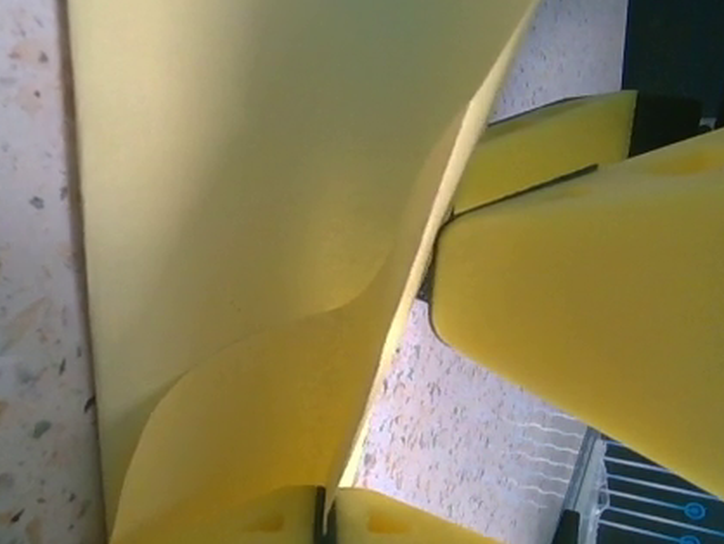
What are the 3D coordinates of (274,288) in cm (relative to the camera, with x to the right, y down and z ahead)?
(-1.1, 0.2, 8.2)

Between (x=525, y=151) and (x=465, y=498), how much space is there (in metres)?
0.131

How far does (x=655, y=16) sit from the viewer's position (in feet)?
1.831

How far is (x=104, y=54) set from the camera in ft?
0.210

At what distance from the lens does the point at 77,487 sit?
0.069m

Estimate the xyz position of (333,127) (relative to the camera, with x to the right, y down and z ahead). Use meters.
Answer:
(-0.004, -0.017, 0.080)

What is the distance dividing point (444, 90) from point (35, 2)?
0.152 feet

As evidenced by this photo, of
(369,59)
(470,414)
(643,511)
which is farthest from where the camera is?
(643,511)

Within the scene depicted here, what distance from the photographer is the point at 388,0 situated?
79mm

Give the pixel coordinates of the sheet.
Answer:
[283, 118]

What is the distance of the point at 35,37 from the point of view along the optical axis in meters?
0.059

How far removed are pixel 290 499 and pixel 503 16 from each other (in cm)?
6.5

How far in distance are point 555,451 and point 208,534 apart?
348mm

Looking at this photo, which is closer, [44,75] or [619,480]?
[44,75]

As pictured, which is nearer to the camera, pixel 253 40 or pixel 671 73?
pixel 253 40

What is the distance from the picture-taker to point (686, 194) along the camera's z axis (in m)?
0.065

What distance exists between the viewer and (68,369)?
2.63 inches

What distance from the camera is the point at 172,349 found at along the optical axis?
0.076m
